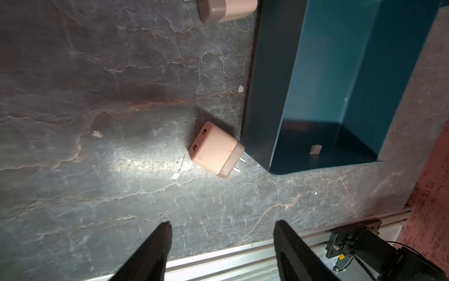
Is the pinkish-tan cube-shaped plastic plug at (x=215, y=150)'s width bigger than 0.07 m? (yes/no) no
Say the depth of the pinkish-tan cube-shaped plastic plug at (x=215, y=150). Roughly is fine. 16 cm
